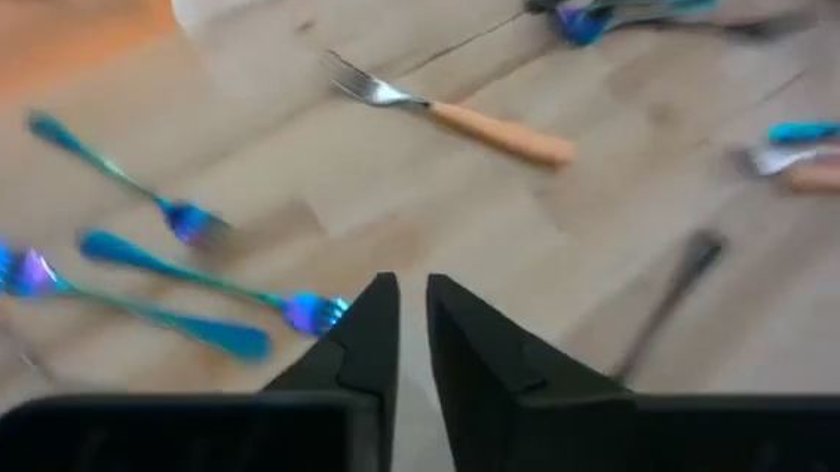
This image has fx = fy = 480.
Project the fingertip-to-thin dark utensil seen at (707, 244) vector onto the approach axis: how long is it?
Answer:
21.7 cm
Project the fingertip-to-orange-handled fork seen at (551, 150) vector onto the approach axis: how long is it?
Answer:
24.8 cm
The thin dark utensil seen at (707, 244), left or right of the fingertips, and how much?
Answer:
right 23.2 cm
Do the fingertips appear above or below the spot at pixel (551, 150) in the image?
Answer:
below
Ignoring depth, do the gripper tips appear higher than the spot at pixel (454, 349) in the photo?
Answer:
yes
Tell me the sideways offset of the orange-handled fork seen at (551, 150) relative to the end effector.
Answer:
right 12.2 cm
